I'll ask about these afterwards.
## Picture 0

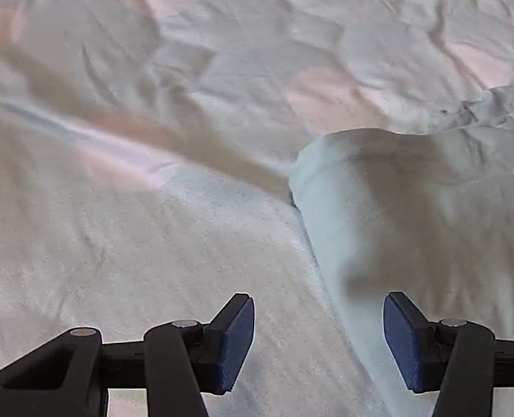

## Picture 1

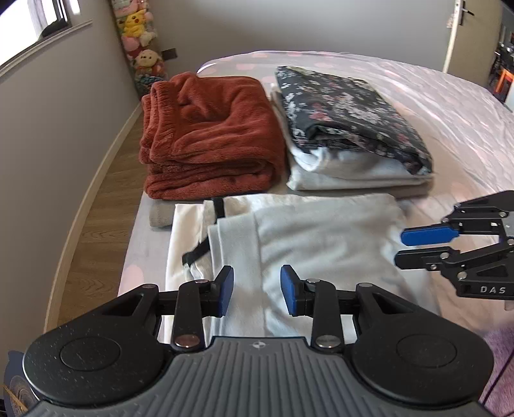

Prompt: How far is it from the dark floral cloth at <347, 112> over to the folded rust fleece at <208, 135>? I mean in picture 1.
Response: roughly 20.7 cm

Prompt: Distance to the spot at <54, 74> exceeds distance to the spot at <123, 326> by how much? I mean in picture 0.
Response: My estimate is 8.4 cm.

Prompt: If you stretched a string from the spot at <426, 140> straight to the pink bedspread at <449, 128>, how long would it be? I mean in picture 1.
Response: Best guess: 17.8 cm.

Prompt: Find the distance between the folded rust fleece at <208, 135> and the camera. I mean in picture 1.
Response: 32.7 cm or so.

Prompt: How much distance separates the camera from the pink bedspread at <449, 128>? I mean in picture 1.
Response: 53.6 cm.

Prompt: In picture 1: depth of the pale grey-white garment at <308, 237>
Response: 20.8 cm or so.

